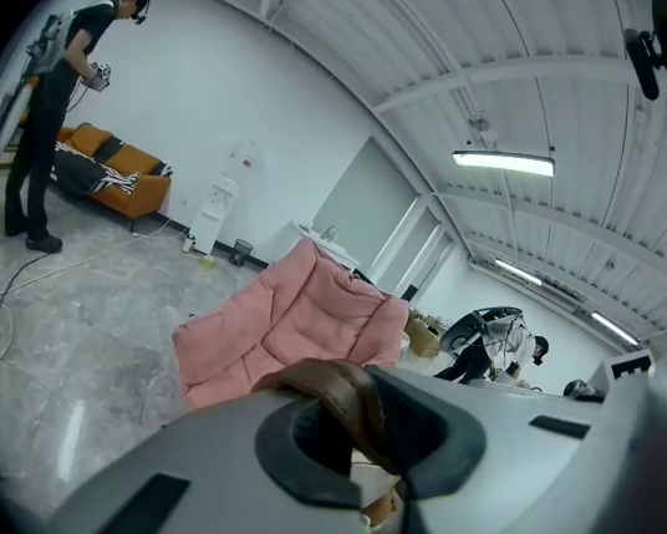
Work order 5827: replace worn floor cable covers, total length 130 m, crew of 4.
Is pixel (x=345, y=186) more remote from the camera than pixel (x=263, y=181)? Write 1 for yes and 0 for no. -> 1
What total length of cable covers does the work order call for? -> The work order calls for 130 m of cable covers.
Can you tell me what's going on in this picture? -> A gripper holds something brown in a large white-walled room with seating, where two people wearing gear on their heads and backs are busy.
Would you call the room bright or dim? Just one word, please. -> Bright
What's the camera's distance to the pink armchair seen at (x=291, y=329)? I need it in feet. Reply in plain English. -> Looks like 2.5 ft.
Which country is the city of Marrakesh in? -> Marrakesh is in Morocco.
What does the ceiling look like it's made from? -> It looks like ribbed metal sheeting painted white.
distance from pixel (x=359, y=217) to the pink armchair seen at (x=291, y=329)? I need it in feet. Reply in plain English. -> 8.4 ft
